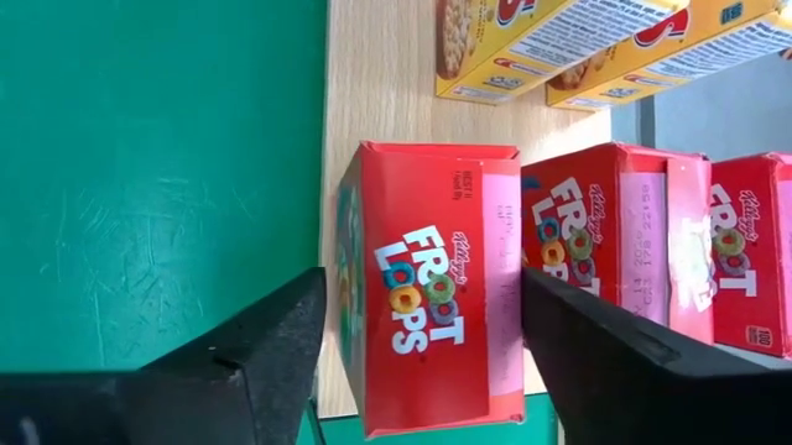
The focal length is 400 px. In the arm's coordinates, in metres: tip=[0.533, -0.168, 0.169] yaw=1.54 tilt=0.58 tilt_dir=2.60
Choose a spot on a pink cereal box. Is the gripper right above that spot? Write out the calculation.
Pink cereal box: pixel (427, 287)
Spot straight below the gripper: (432, 286)
Offset right in the image ≈ -0.010 m
Offset up in the image ≈ 0.001 m
Image right, in the arm's axes = (cos(yaw), sin(yaw)) = (cos(1.54), sin(1.54)) = (0.031, 1.000)
Image up, in the arm's axes = (-sin(yaw), cos(yaw)) = (-1.000, 0.031)
Move = offset right × image right + offset up × image up = -0.010 × (0.031, 1.000) + 0.001 × (-1.000, 0.031) = (-0.001, -0.010) m
Goal = tip + move = (0.533, -0.168) + (-0.001, -0.010) = (0.532, -0.178) m
Length of the move = √((-0.001)² + (-0.010)²) = 0.010 m
Lined up (within 0.02 m)? 0.010 < 0.02, so yes
